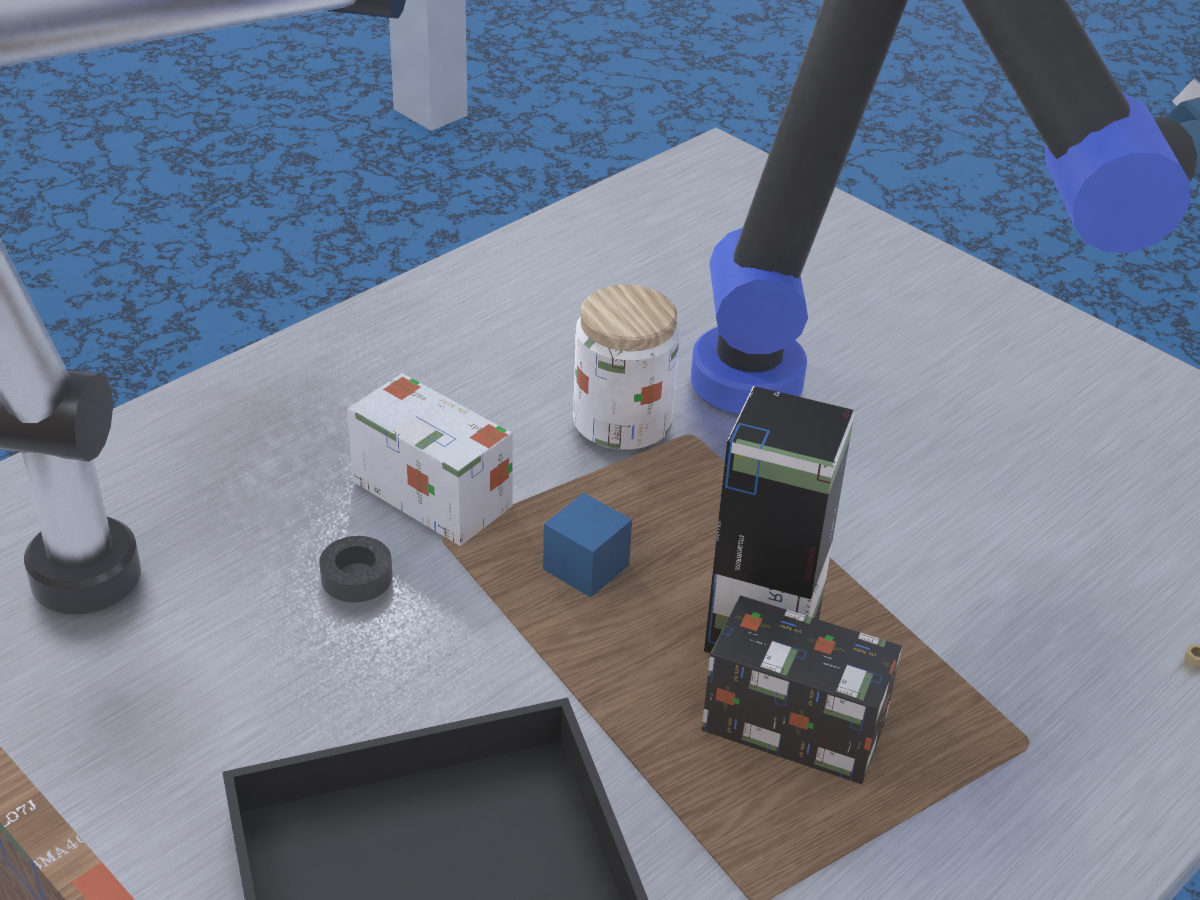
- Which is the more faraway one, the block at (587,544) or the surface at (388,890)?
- Looks like the block at (587,544).
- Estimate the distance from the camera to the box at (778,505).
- 1133 mm.
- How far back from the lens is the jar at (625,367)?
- 1366 mm or so.
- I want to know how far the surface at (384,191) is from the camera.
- The camera is 3487 mm from the surface at (384,191).
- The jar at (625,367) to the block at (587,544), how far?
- approx 178 mm
